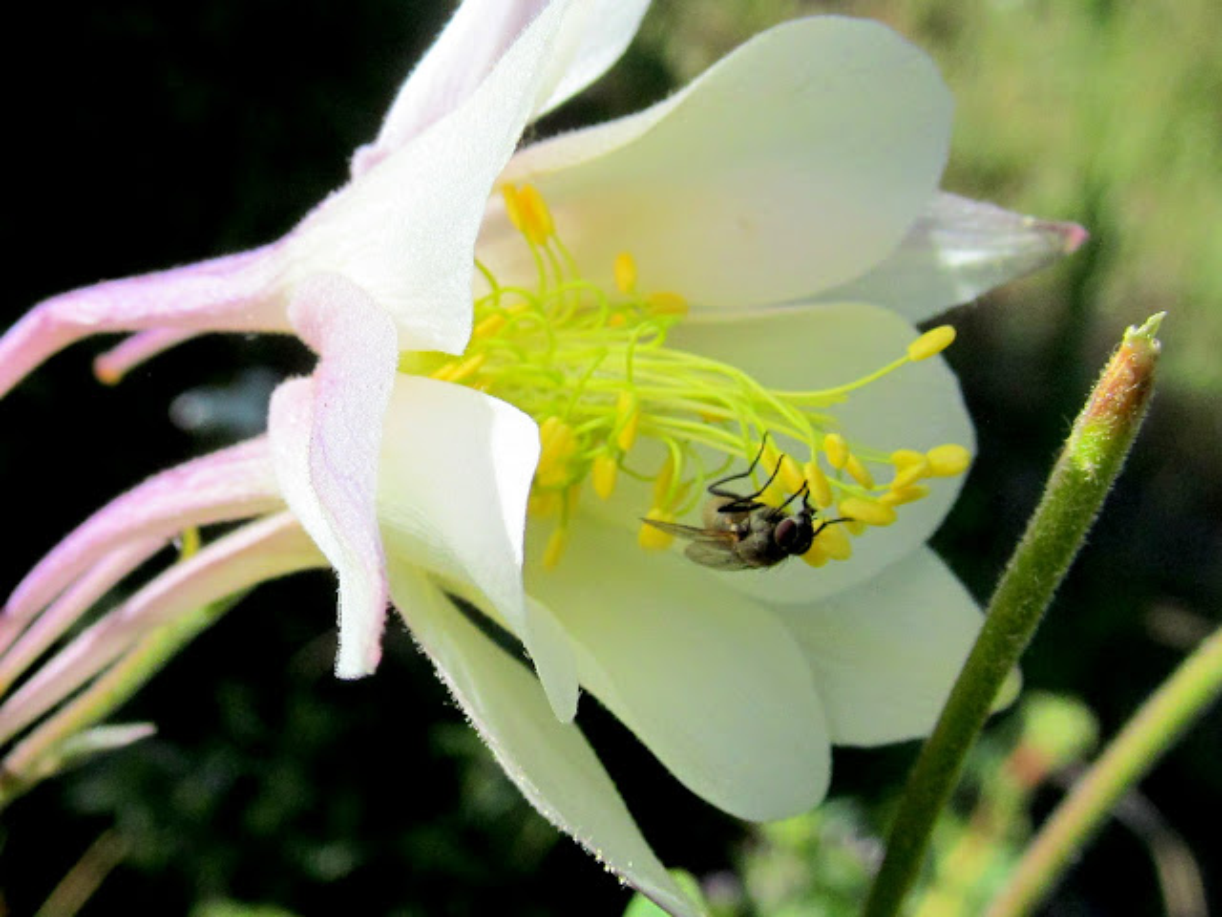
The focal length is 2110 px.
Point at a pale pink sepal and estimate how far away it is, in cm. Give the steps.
Pixel: (340, 451)
Edge pixels: (329, 276), (352, 677)
Span in pixels = √((352 - 329)² + (677 - 276)²) = 402 px
Actual span ≈ 1.4 cm
Distance = focal length · actual span / span in pixels = 2110 · 1.4 / 402 = 7.3 cm
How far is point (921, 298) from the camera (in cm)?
9.4
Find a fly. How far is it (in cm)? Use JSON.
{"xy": [747, 526], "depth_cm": 8.7}
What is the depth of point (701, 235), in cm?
9.3
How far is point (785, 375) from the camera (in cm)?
9.4
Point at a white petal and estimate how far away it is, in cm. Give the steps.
Pixel: (753, 170)
Edge pixels: (482, 251), (948, 109)
Span in pixels = √((948 - 482)² + (251 - 109)²) = 487 px
Actual span ≈ 2.1 cm
Distance = focal length · actual span / span in pixels = 2110 · 2.1 / 487 = 9.1 cm
